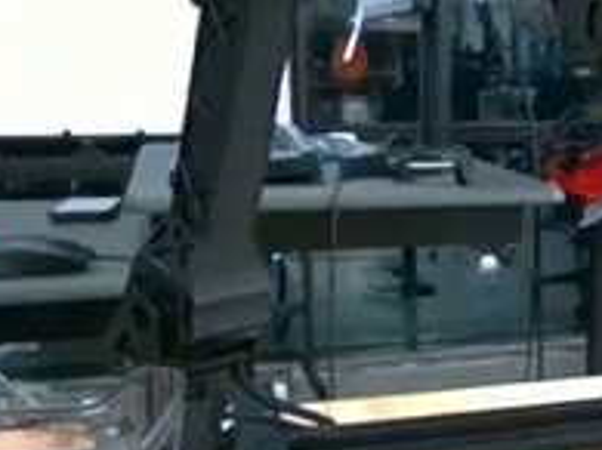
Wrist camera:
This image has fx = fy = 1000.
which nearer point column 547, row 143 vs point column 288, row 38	Point column 288, row 38.
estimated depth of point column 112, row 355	698 mm.
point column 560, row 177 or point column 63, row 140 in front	Point column 560, row 177.
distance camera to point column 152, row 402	654 mm.
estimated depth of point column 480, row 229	1109 mm.
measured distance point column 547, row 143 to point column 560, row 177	217 mm.
